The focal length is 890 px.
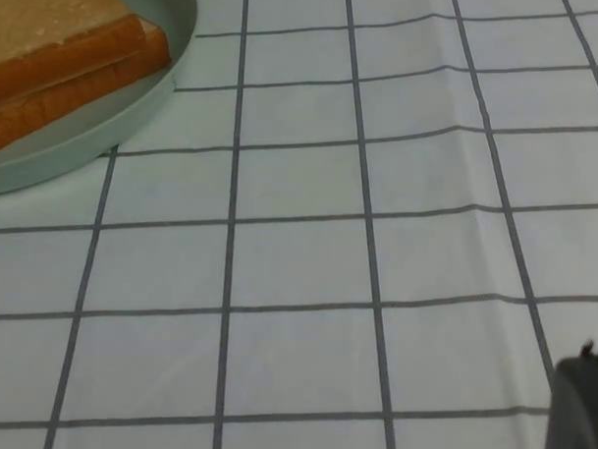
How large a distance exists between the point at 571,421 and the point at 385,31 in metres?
0.300

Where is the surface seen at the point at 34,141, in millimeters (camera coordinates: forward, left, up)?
(338, 102, 32)

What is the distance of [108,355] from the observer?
0.881 ft

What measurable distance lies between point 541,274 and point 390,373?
0.198 feet

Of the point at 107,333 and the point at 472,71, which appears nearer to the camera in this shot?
the point at 107,333

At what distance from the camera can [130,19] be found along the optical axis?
335 millimetres

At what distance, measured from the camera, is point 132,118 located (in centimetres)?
32.5

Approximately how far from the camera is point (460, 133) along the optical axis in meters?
0.330

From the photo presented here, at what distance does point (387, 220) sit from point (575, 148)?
0.075 metres

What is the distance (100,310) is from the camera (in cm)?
28.1

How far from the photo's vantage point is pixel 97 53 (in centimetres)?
33.5

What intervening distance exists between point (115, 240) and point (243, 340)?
0.064 m

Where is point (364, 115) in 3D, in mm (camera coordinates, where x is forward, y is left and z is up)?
(341, -25, 42)

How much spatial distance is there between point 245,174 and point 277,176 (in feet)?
0.038

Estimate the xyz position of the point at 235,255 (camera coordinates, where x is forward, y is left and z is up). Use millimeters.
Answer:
(294, 21, -10)

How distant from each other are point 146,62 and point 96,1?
0.031 m

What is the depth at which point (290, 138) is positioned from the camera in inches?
13.16

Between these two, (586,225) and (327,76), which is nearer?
(586,225)

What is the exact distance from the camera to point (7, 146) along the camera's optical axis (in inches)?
13.22

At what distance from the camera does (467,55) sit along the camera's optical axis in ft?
1.195
